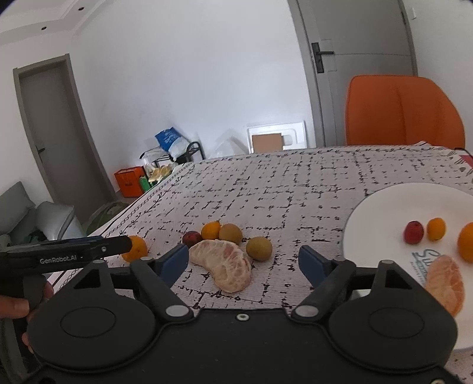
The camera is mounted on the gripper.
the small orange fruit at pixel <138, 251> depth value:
26 cm
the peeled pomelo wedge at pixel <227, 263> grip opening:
4 cm
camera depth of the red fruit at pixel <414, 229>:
17 cm
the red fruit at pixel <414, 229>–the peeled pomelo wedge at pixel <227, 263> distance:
20 cm
